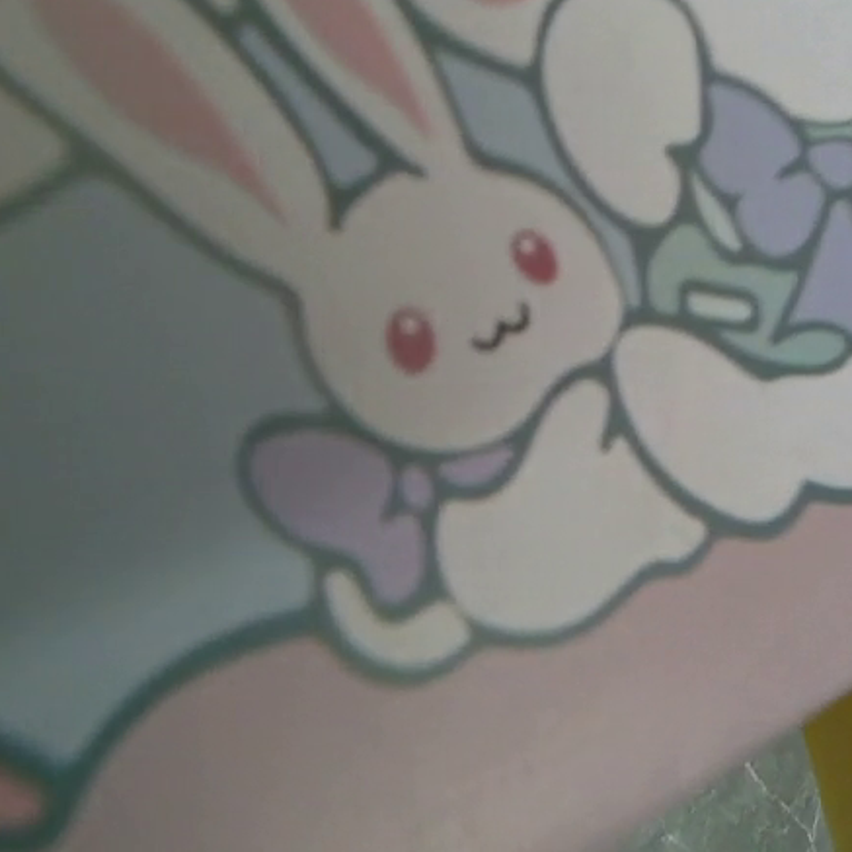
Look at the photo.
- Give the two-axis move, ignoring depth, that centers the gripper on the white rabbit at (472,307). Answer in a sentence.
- To aim the arm at the white rabbit at (472,307), jog it 0.3 centimetres to the left and 6.2 centimetres up.
